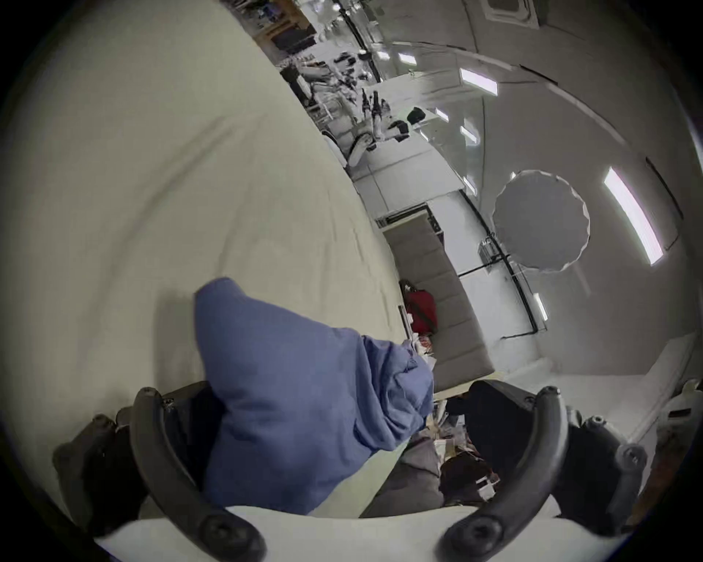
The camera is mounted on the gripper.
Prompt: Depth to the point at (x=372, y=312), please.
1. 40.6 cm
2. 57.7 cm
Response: 1. 40.6 cm

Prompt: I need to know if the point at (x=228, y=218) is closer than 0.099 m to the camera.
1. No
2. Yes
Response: 1. No

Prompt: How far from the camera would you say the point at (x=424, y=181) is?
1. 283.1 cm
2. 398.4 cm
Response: 1. 283.1 cm

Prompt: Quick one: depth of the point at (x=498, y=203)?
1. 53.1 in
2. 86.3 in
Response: 1. 53.1 in

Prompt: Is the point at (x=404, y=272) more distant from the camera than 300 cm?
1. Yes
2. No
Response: 2. No

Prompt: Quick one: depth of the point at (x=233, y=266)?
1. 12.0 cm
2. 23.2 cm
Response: 1. 12.0 cm

